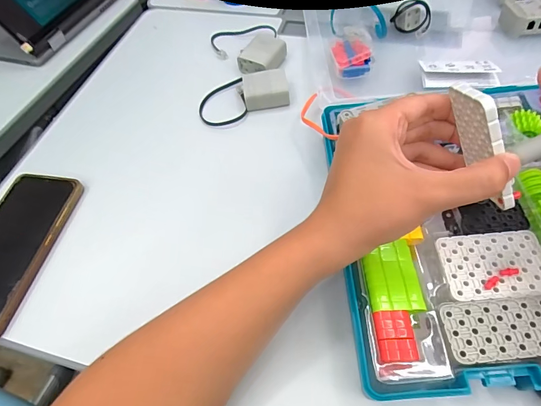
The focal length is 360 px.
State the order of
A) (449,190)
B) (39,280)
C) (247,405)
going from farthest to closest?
(39,280), (247,405), (449,190)

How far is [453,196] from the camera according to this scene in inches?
7.62

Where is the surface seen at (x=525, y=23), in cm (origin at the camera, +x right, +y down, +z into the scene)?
(29.8, -20.9, 40.8)

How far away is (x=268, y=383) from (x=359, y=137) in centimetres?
18.9

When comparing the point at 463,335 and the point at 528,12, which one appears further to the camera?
the point at 528,12

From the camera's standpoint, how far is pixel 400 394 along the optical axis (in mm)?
224

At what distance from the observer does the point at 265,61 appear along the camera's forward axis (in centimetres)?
42.2

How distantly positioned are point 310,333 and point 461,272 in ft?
0.40

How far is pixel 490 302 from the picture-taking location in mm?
242

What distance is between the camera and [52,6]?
1.611ft

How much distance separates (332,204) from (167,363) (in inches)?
5.37

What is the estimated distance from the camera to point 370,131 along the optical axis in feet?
0.70

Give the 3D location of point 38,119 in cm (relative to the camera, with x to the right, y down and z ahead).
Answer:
(-30.0, -10.8, 47.6)

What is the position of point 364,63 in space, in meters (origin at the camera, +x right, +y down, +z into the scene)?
(0.105, -0.155, 0.395)

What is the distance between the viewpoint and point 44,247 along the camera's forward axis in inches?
13.34

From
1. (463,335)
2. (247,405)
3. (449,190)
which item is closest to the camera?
(449,190)

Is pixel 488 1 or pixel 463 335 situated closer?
pixel 463 335

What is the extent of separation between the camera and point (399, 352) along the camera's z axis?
0.23 meters

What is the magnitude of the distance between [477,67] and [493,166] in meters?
0.24

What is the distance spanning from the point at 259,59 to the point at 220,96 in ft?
0.21

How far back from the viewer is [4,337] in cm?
30.8

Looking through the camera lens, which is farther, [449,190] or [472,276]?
[472,276]

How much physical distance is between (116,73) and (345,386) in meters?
0.45
